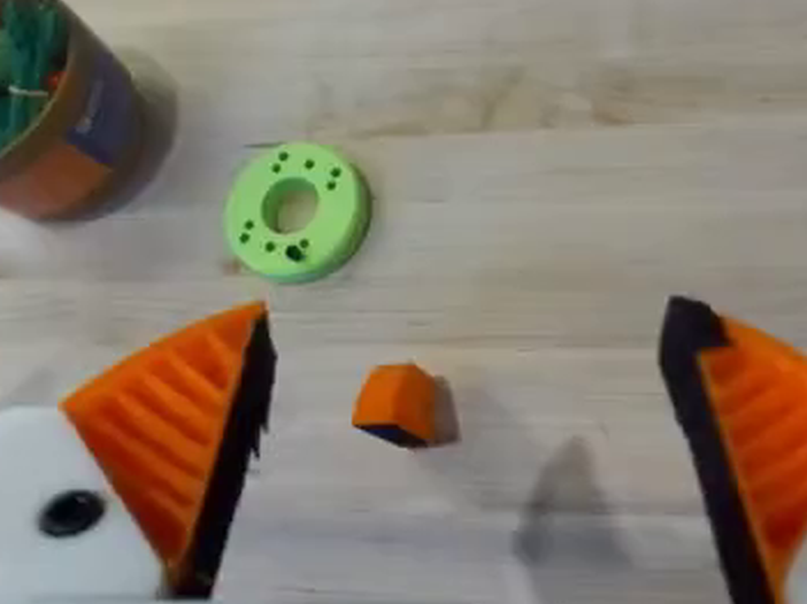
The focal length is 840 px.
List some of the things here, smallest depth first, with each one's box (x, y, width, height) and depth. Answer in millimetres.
orange block: [352, 363, 89, 87]; 392 mm
green plastic ring: [223, 142, 147, 140]; 523 mm

